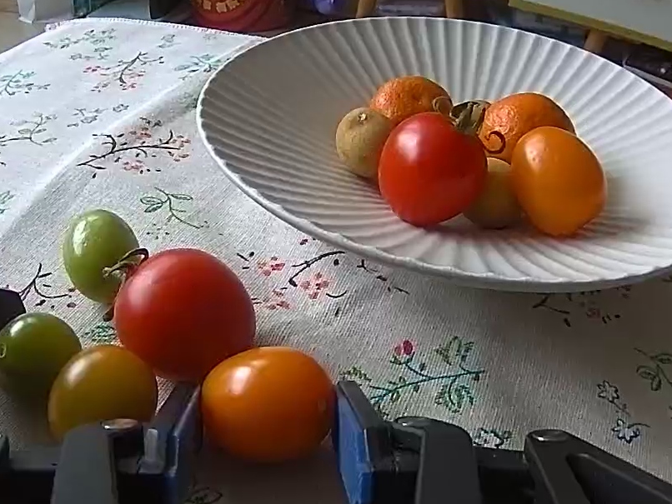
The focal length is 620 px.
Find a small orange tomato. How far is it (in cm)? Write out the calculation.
Pixel: (268, 401)
Edge pixels: (268, 347), (268, 461)
Apparent size = 461 − 347 = 114 px
Real size ≈ 2.5 cm
Distance = focal length × real size ÷ apparent size = 620 × 2.5 ÷ 114 = 13.6 cm
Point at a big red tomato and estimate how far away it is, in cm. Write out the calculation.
Pixel: (429, 172)
Edge pixels: (387, 141), (473, 201)
Apparent size = √((473 − 387)² + (201 − 141)²) = 105 px
Real size ≈ 3.4 cm
Distance = focal length × real size ÷ apparent size = 620 × 3.4 ÷ 105 = 20.1 cm
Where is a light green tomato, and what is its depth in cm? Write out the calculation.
Pixel: (96, 240)
Edge pixels: (79, 290), (113, 213)
Apparent size = √((113 − 79)² + (290 − 213)²) = 84 px
Real size ≈ 2.7 cm
Distance = focal length × real size ÷ apparent size = 620 × 2.7 ÷ 84 = 19.9 cm
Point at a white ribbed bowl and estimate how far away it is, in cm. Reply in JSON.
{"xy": [268, 116], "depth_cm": 24.0}
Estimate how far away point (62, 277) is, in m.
0.211
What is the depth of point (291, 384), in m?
0.126
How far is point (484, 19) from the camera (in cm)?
107.2
